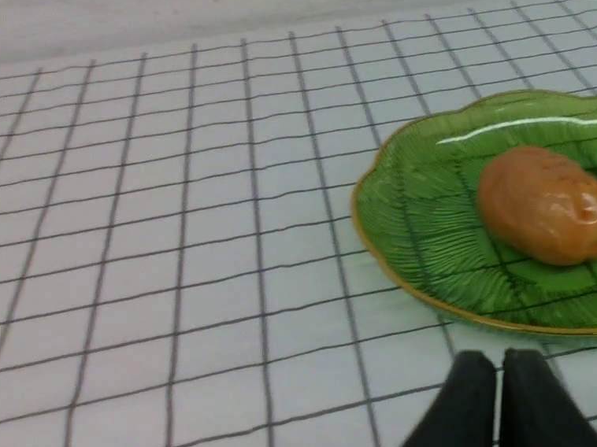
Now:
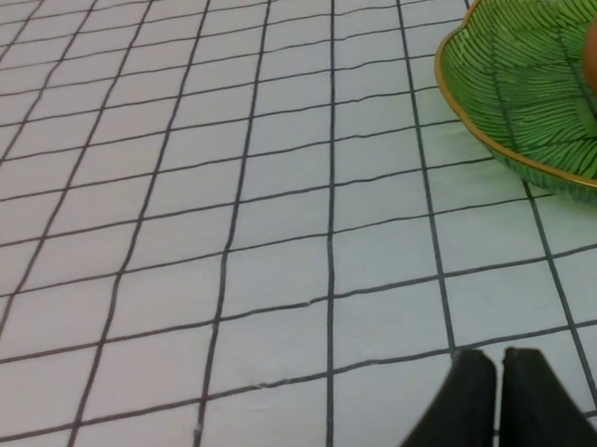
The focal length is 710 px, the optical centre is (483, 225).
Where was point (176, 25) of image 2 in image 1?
[99, 152]
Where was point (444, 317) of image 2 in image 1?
[373, 440]
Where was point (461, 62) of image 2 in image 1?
[373, 199]
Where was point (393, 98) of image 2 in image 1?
[314, 228]
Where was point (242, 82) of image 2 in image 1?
[170, 212]
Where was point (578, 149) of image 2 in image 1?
[480, 277]
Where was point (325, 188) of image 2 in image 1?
[257, 318]
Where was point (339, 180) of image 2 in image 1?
[269, 310]
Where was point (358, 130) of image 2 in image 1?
[284, 259]
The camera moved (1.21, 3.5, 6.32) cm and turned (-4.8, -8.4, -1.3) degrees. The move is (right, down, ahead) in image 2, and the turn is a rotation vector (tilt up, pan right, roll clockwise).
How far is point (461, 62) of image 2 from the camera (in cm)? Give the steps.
Same point in image 1: (373, 199)
Lens distortion: small
With the camera's turn undone = (373, 199) rotated by (4.8, 8.4, 1.3) degrees = (479, 138)
Disparity in y = 138 − 62 = 76 px
Pixels from centre = 138 − 225 = -87 px
Depth = (focal length × move down − pixels from centre × move ahead) ÷ disparity = (710 × 3.5 − (-87) × 6.32) ÷ 76 = (2485 − (-549.84)) ÷ 76 = 3034.84 ÷ 76 = 39.9 cm
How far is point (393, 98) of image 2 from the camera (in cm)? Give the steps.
Same point in image 1: (314, 228)
Lens distortion: small
With the camera's turn undone = (314, 228) rotated by (4.8, 8.4, 1.3) degrees = (421, 166)
Disparity in y = 166 − 98 = 68 px
Pixels from centre = 166 − 225 = -59 px
Depth = (focal length × move down − pixels from centre × move ahead) ÷ disparity = (710 × 3.5 − (-59) × 6.32) ÷ 68 = (2485 − (-372.88)) ÷ 68 = 2857.88 ÷ 68 = 42.0 cm
